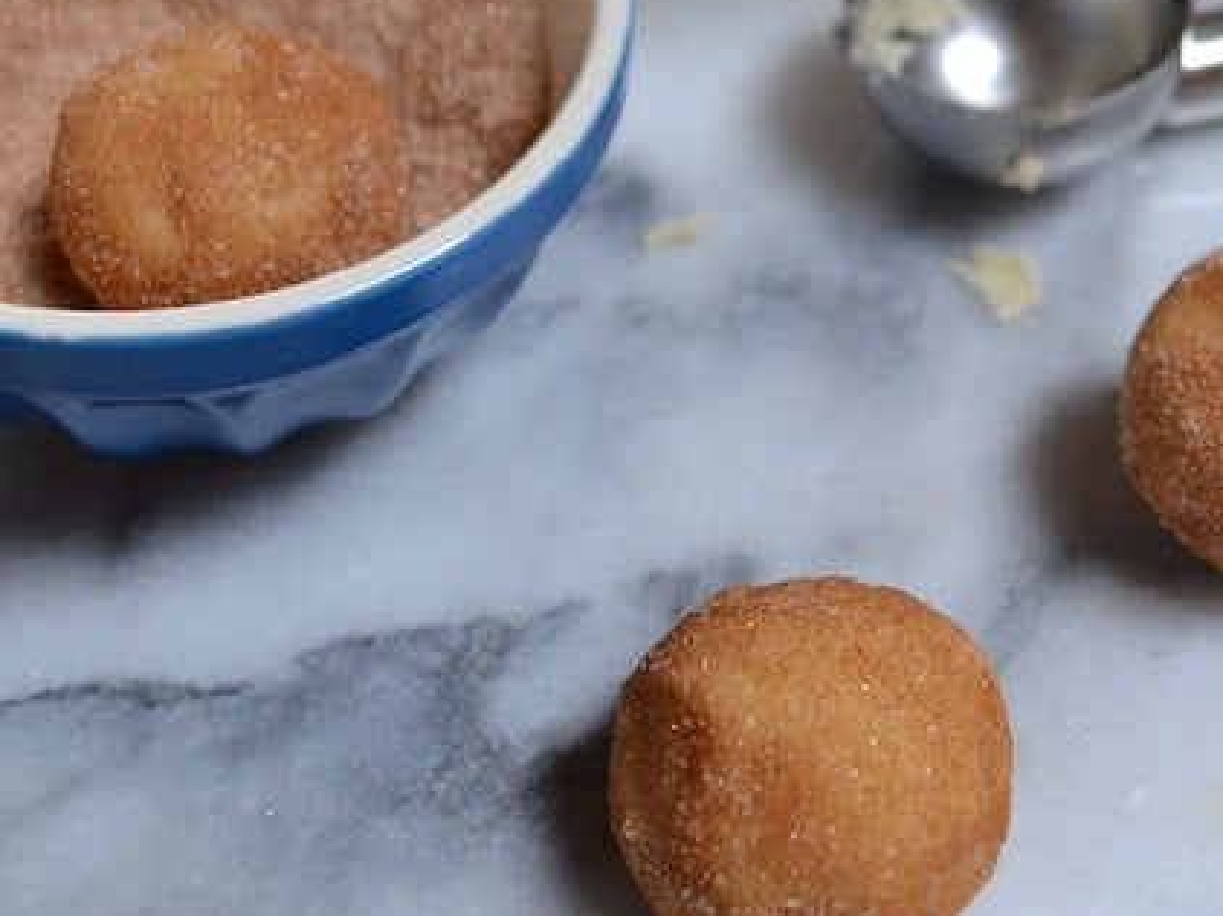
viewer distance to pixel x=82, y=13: 42.1 cm.
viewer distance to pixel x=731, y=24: 48.4 cm.
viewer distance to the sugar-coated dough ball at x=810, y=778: 34.9 cm.
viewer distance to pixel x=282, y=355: 36.8 cm.
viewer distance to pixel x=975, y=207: 45.1 cm.
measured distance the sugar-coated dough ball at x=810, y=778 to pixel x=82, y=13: 14.4 cm.
